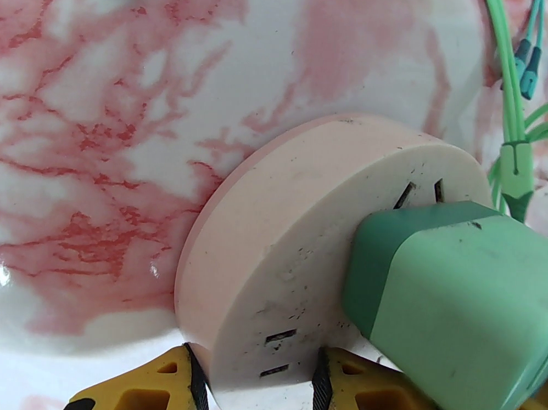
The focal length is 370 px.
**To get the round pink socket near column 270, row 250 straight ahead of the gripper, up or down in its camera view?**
up

